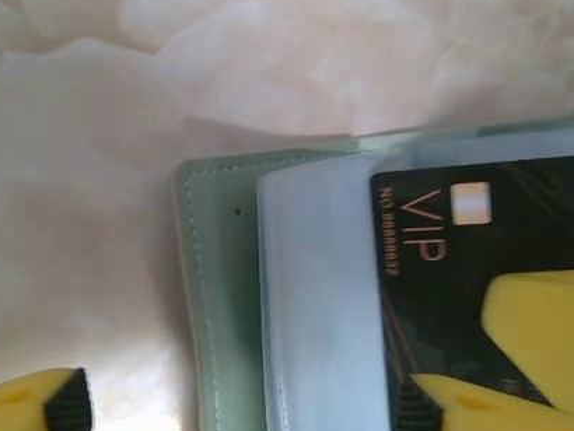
If I wanted my jaws lined up with the black card at (473, 263), how far would I slide sideways (cm)?

right 6.0 cm

If I wanted my jaws lined up with the card holder at (214, 347), how far would I slide sideways (cm)?

left 0.8 cm

